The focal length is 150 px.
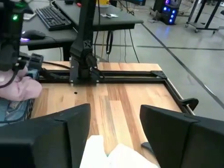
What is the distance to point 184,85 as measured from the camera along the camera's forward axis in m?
2.345

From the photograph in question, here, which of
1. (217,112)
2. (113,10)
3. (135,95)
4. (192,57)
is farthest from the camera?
(192,57)

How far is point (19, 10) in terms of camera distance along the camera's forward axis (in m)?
0.318

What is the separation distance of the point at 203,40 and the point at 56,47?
13.776 ft

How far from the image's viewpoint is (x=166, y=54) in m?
3.142

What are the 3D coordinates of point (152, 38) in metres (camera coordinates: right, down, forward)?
(0.981, -1.113, 3.736)

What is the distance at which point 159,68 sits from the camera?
0.819 metres

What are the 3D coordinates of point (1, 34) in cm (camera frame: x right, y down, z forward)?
(-24.8, -11.1, 31.9)

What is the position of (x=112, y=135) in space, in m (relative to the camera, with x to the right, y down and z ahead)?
(0.001, 0.160, 0.469)

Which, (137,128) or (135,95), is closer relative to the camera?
(137,128)

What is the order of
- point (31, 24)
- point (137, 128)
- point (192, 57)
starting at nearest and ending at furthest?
1. point (137, 128)
2. point (31, 24)
3. point (192, 57)

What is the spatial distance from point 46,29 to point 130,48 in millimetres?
2376

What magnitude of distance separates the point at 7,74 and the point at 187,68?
289.0cm

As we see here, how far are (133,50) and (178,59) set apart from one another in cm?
87.8

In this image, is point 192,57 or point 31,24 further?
point 192,57

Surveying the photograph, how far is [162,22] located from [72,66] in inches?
193.37

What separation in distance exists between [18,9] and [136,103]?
1.557 feet

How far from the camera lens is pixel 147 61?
2815mm

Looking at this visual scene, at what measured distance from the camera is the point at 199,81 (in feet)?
8.110

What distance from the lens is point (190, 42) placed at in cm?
377.8

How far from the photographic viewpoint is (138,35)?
12.333 feet

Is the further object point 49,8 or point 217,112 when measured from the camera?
point 217,112

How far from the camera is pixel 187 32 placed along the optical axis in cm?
433.8
